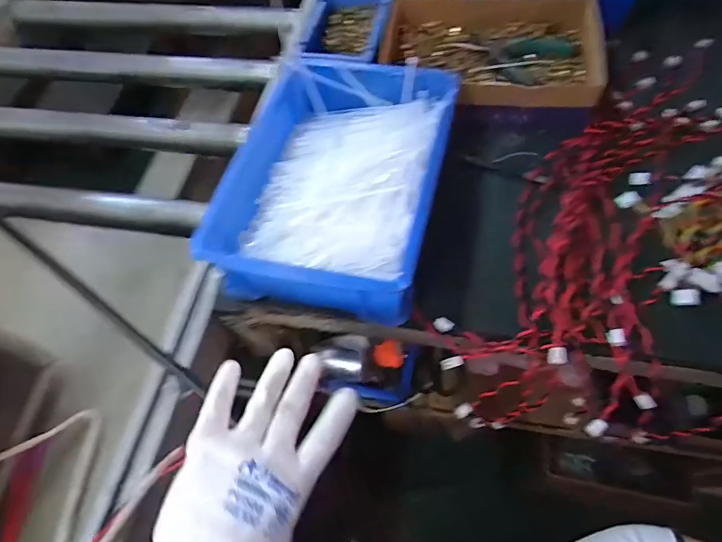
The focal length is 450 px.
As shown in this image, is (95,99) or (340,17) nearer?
(340,17)

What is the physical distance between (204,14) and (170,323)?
0.630 metres

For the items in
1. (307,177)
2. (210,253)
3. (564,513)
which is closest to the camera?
(210,253)

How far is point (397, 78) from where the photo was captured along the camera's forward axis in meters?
0.512

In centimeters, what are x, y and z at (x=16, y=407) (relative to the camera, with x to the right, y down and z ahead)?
(-32.3, 12.8, 42.0)

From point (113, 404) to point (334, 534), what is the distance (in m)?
0.973

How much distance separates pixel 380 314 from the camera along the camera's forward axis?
429 mm

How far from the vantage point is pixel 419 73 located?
1.786 feet

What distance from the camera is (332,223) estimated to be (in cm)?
46.6

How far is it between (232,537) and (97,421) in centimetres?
25.3

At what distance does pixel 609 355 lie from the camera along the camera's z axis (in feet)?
1.378

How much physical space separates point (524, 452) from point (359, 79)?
2.378 ft

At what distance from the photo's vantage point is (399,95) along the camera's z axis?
1.682 feet

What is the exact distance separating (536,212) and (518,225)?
28 mm

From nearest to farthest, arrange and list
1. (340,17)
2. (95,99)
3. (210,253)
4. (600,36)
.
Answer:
1. (210,253)
2. (600,36)
3. (340,17)
4. (95,99)

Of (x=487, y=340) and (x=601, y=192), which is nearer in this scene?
(x=487, y=340)

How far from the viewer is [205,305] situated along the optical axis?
1.586 ft

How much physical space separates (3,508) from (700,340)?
2.179 ft

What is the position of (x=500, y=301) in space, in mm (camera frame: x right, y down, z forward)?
(140, 31, 452)

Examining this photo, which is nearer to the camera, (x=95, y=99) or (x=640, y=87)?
(x=640, y=87)

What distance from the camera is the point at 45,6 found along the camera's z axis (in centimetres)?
88.7

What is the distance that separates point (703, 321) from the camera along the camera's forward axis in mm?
442

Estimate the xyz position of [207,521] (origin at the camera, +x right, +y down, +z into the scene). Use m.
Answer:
(-0.090, 0.147, 0.262)
